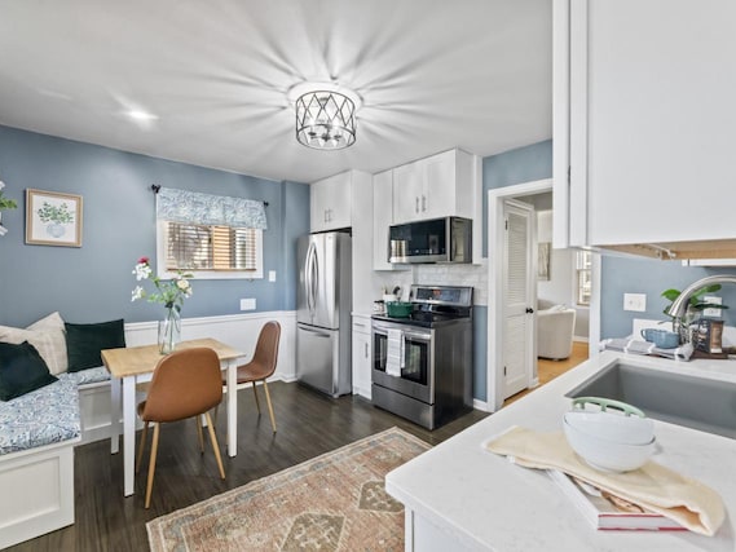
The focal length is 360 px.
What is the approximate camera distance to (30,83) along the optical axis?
2143 mm

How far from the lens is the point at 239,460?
8.22 ft

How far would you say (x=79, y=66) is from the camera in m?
1.96

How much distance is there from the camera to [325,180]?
425 cm

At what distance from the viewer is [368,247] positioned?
404 cm

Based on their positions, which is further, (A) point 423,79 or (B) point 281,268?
(B) point 281,268

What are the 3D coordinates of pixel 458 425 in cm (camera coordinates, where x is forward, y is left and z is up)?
(308, -79, -130)

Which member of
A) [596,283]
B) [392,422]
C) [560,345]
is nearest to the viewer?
[596,283]

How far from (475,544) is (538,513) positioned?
0.14m

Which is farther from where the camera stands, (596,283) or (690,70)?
(596,283)

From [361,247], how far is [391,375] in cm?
143

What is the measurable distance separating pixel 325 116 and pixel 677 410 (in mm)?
2340

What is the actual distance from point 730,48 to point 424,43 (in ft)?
5.18

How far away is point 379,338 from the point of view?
3509mm

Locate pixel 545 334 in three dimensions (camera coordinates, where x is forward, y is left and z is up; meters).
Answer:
(5.37, -2.69, -0.88)

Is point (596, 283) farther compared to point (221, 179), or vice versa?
point (221, 179)

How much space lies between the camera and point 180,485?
2.22 metres

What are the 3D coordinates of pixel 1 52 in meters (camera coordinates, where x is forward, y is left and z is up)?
(1.84, 1.89, 1.15)

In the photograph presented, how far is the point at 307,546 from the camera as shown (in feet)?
5.68

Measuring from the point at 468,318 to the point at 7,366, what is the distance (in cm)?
346

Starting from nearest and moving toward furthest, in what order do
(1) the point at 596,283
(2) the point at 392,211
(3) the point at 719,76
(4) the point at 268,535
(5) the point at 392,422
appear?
(3) the point at 719,76 < (4) the point at 268,535 < (1) the point at 596,283 < (5) the point at 392,422 < (2) the point at 392,211

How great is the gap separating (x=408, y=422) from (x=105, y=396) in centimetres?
251

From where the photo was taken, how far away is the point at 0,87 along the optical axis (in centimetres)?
219
